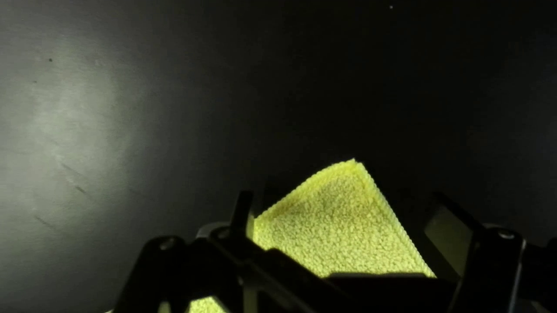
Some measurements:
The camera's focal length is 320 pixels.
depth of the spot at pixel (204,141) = 170 millimeters
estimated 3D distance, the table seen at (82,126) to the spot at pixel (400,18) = 175 millimeters
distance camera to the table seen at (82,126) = 170 millimeters
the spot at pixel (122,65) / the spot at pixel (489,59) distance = 188 millimeters
